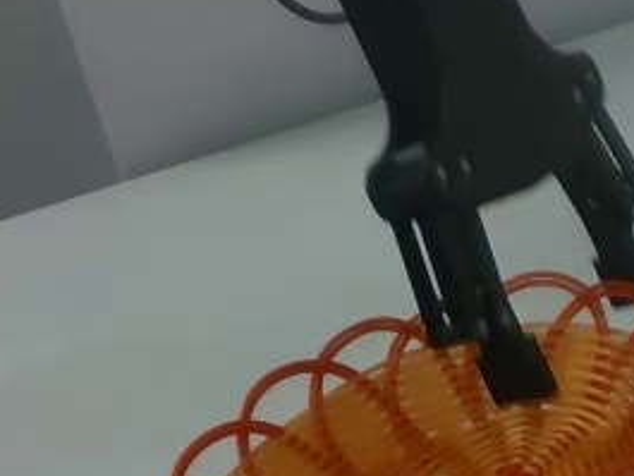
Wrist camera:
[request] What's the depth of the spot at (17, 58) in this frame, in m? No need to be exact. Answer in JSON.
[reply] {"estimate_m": 1.15}
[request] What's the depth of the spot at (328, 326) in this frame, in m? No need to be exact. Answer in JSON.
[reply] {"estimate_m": 0.55}
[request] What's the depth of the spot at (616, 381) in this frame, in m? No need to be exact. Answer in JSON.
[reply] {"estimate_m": 0.39}
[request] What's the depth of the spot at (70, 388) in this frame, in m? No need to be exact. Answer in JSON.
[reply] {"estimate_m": 0.56}
